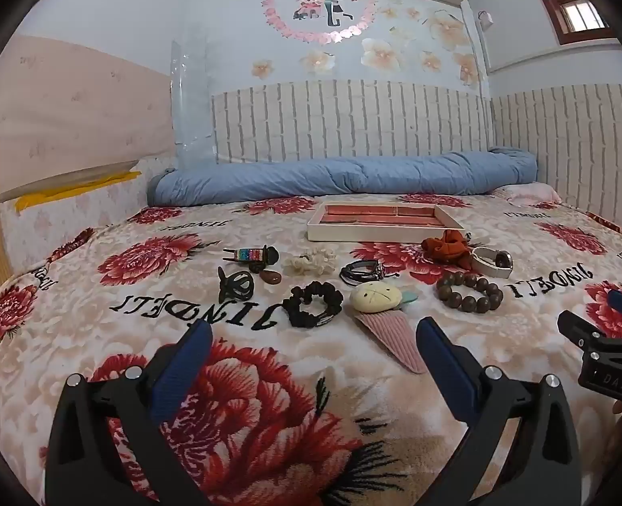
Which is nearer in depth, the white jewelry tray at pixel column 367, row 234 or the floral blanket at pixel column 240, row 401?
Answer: Of the floral blanket at pixel column 240, row 401 and the white jewelry tray at pixel column 367, row 234, the one nearer the lens is the floral blanket.
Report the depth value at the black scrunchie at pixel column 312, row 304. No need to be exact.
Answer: The camera is separated from the black scrunchie at pixel column 312, row 304 by 30 cm.
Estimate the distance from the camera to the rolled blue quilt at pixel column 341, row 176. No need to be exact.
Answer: The distance between the lens and the rolled blue quilt at pixel column 341, row 176 is 97 cm.
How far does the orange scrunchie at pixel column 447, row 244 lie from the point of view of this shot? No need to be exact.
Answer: Relative to the camera, the orange scrunchie at pixel column 447, row 244 sits at a depth of 37 cm.
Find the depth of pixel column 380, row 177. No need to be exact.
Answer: The distance between the lens and pixel column 380, row 177 is 96 cm.
